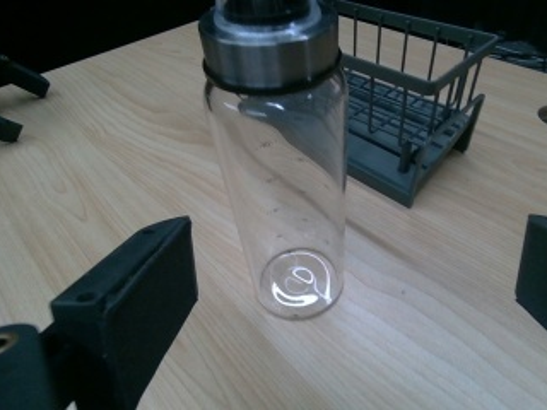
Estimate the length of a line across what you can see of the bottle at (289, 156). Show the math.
Actual size ≈ 5.2 cm
Endpoints: (220, 162), (344, 153)
Apparent size = √((344 − 220)² + (162 − 153)²) = 124 px
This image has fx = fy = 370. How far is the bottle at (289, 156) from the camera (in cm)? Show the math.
Depth = focal length × actual size / apparent size = 370 × 5.2 / 124 = 15.5 cm
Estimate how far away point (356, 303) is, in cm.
23.3
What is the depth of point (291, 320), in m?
0.226
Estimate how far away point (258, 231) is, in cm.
17.3
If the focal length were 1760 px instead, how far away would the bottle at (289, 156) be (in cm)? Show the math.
Depth = focal length × actual size / apparent size = 1760 × 5.2 / 124 = 73.8 cm
